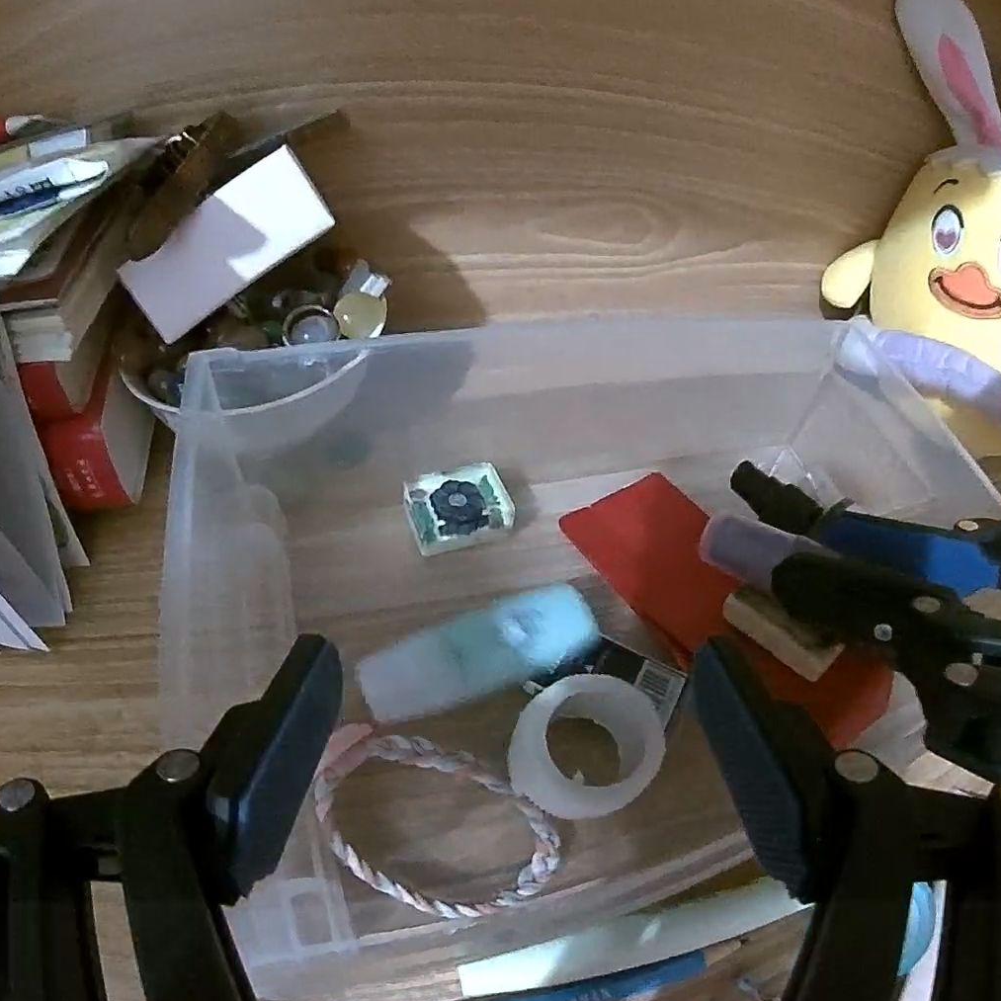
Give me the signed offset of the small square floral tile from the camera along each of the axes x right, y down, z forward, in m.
(-0.021, 0.006, 0.213)
